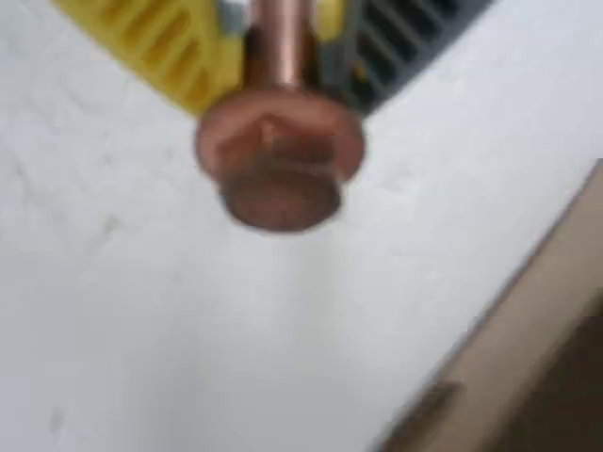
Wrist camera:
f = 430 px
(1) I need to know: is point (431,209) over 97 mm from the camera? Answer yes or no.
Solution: yes
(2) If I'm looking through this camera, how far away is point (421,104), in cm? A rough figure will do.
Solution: 15 cm
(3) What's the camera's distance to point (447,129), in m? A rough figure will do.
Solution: 0.15 m
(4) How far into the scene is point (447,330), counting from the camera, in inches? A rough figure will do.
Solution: 7 in
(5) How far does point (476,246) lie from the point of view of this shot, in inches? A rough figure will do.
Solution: 6 in
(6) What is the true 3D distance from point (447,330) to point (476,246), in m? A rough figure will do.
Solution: 0.04 m
